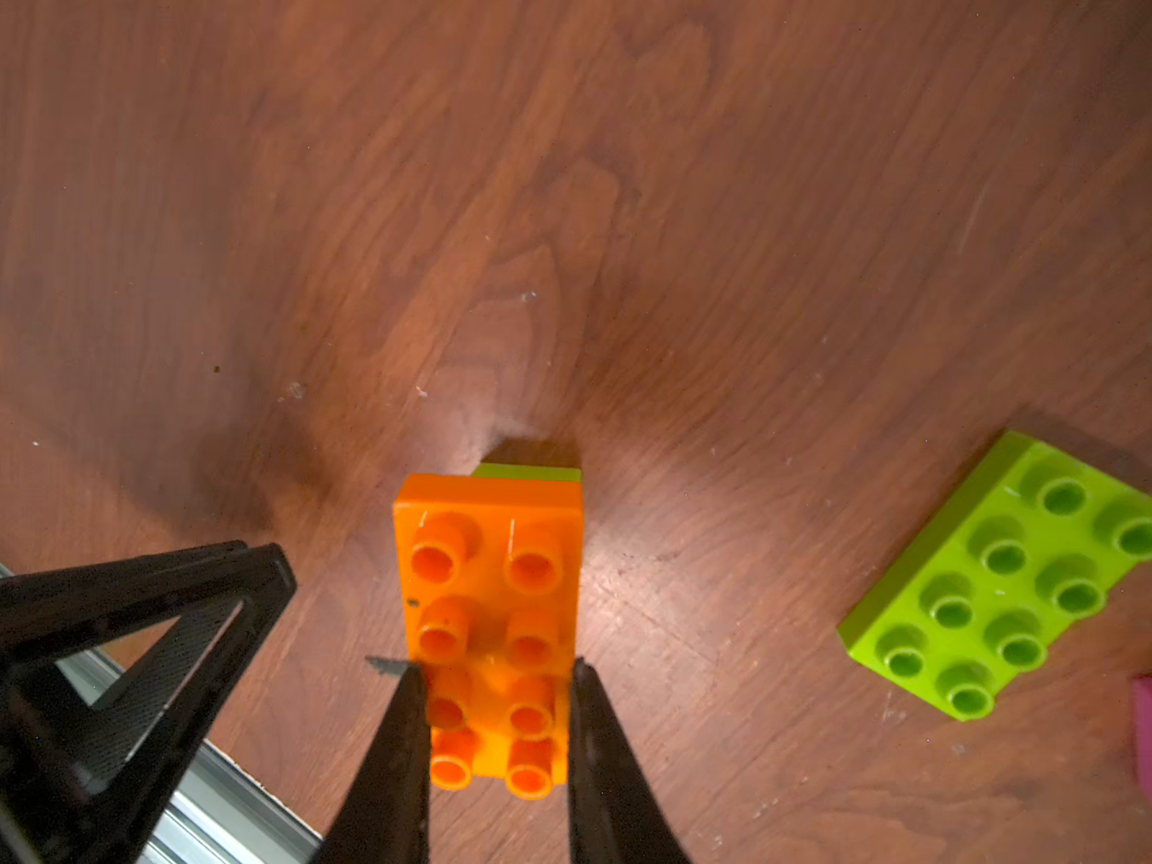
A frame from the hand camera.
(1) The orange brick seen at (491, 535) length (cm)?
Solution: Approx. 5.9 cm.
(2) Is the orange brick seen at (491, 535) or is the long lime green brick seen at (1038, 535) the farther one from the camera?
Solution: The long lime green brick.
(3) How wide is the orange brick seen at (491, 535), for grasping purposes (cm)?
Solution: Approx. 3.1 cm.
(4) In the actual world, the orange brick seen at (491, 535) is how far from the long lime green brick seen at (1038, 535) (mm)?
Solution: Approx. 126 mm.
